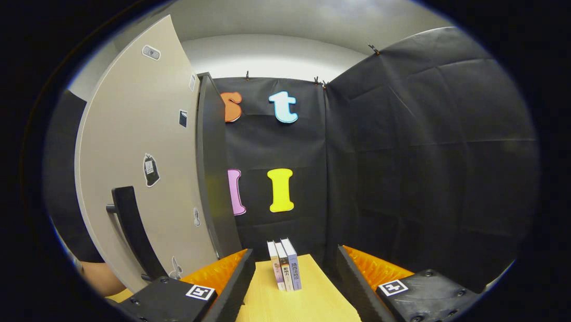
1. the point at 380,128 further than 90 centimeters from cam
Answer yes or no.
No
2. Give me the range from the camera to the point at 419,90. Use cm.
44.2 centimeters
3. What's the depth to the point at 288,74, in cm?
119.7 centimeters
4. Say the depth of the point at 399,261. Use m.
0.492 meters
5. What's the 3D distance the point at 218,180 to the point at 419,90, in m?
0.843 meters
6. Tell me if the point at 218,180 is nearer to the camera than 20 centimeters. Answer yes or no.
No
